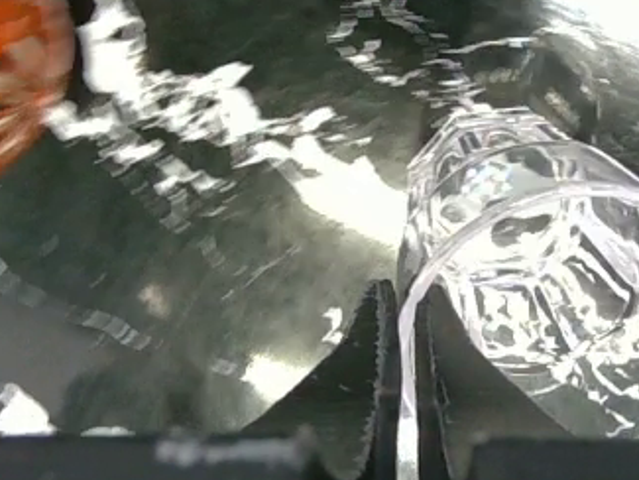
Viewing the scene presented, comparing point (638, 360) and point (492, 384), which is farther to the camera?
point (638, 360)

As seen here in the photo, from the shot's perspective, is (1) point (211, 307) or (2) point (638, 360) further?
(1) point (211, 307)

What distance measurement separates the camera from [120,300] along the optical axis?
0.823 ft

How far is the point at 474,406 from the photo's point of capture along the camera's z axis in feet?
0.282

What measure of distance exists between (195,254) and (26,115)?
0.067 metres

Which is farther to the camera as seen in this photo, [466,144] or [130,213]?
[130,213]

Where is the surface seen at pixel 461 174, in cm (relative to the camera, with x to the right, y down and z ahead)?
(3.3, -1.5, 17.8)

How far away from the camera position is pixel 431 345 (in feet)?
0.353

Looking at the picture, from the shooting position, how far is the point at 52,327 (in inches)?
10.26

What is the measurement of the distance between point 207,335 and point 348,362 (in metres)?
0.153

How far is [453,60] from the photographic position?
19.6 centimetres

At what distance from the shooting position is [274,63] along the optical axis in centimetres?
20.7

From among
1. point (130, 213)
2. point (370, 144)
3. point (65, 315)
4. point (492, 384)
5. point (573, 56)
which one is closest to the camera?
point (492, 384)

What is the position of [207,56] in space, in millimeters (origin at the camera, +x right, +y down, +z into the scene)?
(-30, -49, 209)

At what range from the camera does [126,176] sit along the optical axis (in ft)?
0.757

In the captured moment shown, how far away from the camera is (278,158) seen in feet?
0.717

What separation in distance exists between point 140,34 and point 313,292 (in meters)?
0.088

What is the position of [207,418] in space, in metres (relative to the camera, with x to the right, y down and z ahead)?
(-0.036, 0.059, 0.266)

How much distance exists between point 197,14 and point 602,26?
10.5 centimetres

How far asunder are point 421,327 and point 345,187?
106 mm

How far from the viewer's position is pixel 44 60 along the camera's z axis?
0.189 m

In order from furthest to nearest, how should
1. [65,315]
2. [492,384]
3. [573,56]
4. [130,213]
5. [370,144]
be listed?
[65,315] > [130,213] > [370,144] > [573,56] > [492,384]

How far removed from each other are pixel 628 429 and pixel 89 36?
0.197 meters
